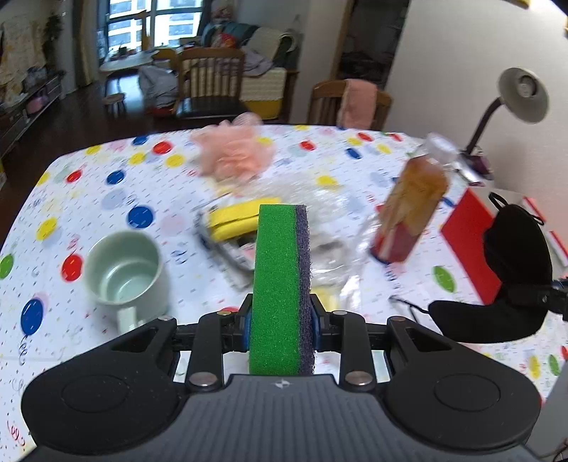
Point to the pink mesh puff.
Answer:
(233, 151)

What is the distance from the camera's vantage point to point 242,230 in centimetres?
30.4

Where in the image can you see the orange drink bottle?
(412,204)

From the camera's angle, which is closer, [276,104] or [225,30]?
[276,104]

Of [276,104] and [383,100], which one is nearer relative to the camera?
[383,100]

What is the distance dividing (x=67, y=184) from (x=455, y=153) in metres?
0.628

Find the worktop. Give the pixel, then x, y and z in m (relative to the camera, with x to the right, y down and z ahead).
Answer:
[107,185], at (-0.308, -0.091, 0.393)

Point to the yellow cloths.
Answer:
[233,222]

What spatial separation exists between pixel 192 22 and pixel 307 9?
305.4 centimetres

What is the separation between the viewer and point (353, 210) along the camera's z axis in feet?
1.424

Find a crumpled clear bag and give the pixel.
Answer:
(334, 227)

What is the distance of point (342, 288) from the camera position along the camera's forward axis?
0.998 ft

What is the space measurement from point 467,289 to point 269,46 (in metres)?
2.111

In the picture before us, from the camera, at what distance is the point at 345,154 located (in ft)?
1.862

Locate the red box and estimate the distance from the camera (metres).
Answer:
(469, 245), 0.365 metres

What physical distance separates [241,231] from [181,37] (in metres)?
4.789

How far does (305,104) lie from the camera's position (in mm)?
2083

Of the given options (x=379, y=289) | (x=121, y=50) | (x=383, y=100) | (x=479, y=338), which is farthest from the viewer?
(x=121, y=50)

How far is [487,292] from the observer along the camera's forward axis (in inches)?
12.72

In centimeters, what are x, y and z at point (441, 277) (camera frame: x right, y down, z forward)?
(25.3, 6.4, 36.1)

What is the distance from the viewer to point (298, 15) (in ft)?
5.280

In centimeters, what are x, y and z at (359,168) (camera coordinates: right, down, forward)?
(16.7, -14.4, 53.5)

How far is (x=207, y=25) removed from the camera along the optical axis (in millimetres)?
3118
